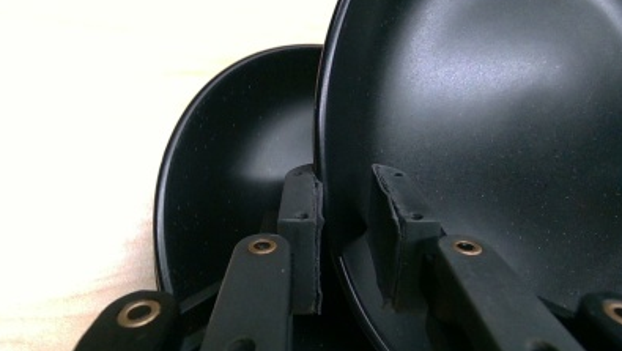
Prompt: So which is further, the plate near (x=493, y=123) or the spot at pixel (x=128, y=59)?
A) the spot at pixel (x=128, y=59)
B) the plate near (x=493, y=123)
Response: A) the spot at pixel (x=128, y=59)

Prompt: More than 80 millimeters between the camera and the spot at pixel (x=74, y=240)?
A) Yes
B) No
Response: A) Yes

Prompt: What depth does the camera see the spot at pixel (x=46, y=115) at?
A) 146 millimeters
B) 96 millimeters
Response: A) 146 millimeters

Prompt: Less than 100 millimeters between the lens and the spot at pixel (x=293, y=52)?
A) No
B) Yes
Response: A) No

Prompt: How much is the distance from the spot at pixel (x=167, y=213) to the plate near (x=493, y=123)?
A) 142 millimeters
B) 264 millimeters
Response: A) 142 millimeters

